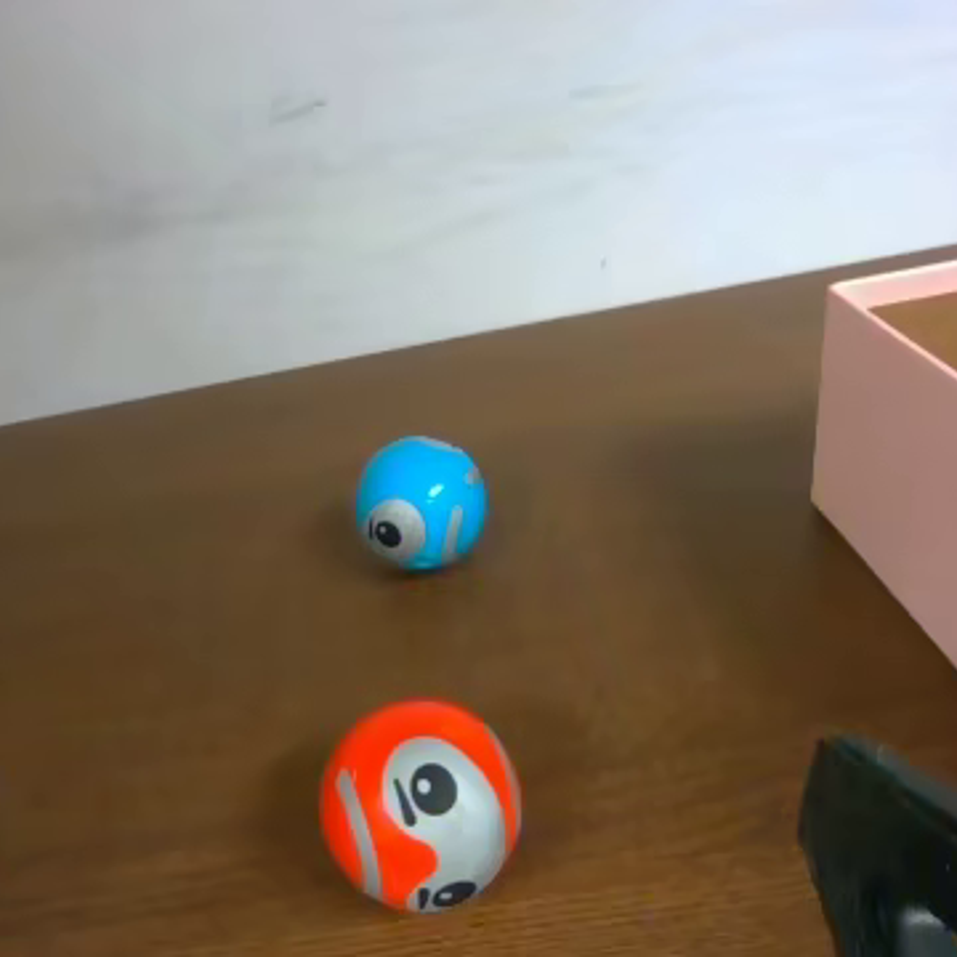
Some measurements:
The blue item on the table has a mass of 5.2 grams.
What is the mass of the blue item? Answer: 5.2 grams
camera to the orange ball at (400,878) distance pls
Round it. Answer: Around 23 cm.
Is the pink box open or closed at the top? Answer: The pink box is open at the top.
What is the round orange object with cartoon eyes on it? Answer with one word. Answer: Ball
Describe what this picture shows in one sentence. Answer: A blue ball and an orange ball with cartoon eyes sit on a brown wooden surface, with part of a pink box on the right and a pale wall behind.
